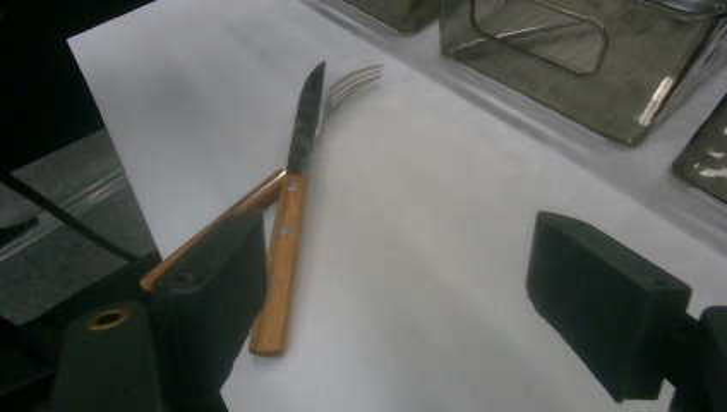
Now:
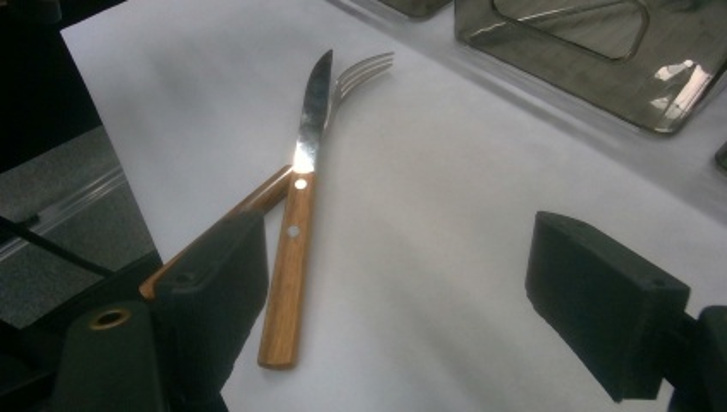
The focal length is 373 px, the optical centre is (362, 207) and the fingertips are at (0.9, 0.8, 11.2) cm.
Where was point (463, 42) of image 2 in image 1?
[449, 55]
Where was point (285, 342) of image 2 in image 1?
[274, 330]
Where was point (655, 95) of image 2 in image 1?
[620, 108]
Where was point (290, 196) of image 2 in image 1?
[282, 197]
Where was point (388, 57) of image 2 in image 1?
[377, 69]
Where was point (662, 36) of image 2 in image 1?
[622, 55]
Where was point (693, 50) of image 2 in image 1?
[650, 68]
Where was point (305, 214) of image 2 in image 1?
[295, 214]
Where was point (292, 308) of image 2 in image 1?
[281, 300]
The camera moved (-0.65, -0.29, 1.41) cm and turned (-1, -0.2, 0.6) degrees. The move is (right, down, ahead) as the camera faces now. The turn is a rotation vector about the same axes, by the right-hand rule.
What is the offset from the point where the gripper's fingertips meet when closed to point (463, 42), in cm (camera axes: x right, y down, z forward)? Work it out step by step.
Match in image 1: (449, 55)
Lens distortion: small
Corrected for the turn = (449, 55) rotated by (1, 0.2, -0.6) degrees = (449, 46)
Parallax in x = 449 − 463 = -14 px
Pixels from centre = 449 − 362 = 87 px
Depth = (focal length × move right − pixels from centre × move ahead) ÷ parallax = (373 × (-0.65) − 87 × 1.41) ÷ (-14) = (-242.45 − 122.67) ÷ (-14) = -365.12 ÷ (-14) = 26.1 cm
Right of the camera = (x − centre x) × depth ÷ focal length = (463 − 362) × 26.1 ÷ 373 = 7.1 cm
Down from the camera = (y − centre y) × depth ÷ focal length = (42 − 207) × 26.1 ÷ 373 = -11.5 cm
From the fingertips = (right, down, depth) − fingertips = (7.1, -11.5, 26.1) − (0.9, 0.8, 11.2) = (6.2, -12.3, 14.9) cm
Would closing now pinch that exact spot? no
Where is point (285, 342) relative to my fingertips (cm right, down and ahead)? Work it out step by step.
Match in image 1: (274, 330)
Lens distortion: small
Corrected for the turn = (274, 330) rotated by (1, 0.2, -0.6) degrees = (277, 324)
Parallax in y = 324 − 342 = -18 px
Pixels from centre = 324 − 207 = 117 px
Depth = (focal length × move down − pixels from centre × move ahead) ÷ parallax = (373 × (-0.29) − 117 × 1.41) ÷ (-18) = (-108.17 − 164.97) ÷ (-18) = -273.14 ÷ (-18) = 15.2 cm
Right of the camera = (x − centre x) × depth ÷ focal length = (285 − 362) × 15.2 ÷ 373 = -3.1 cm
Down from the camera = (y − centre y) × depth ÷ focal length = (342 − 207) × 15.2 ÷ 373 = 5.5 cm
From the fingertips = (right, down, depth) − fingertips = (-3.1, 5.5, 15.2) − (0.9, 0.8, 11.2) = (-4.0, 4.7, 4.0) cm
Would closing now pinch that exact spot? no
